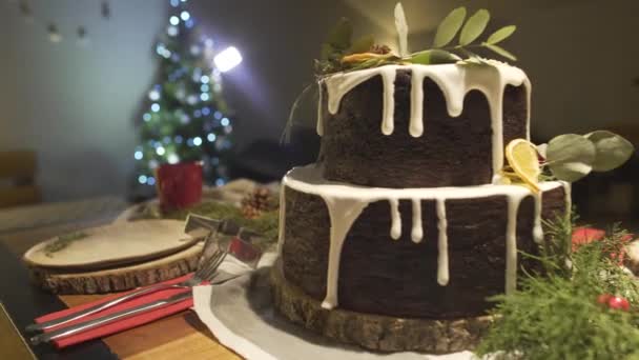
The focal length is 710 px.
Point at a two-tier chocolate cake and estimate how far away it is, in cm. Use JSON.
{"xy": [411, 199], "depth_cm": 59.1}
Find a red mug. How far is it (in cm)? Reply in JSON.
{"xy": [179, 185], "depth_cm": 106.7}
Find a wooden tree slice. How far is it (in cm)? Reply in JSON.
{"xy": [376, 323], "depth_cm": 60.3}
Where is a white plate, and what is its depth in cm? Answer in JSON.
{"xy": [115, 245], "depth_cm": 80.3}
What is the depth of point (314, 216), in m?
0.638
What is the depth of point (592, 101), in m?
0.870
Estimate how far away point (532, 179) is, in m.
0.613
